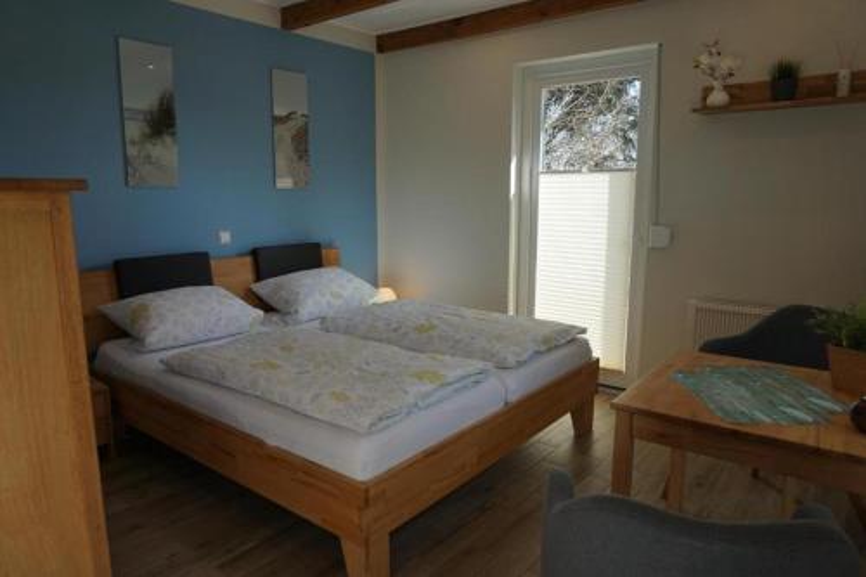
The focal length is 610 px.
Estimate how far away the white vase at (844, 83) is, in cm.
287.7
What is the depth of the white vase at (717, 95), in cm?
320.9
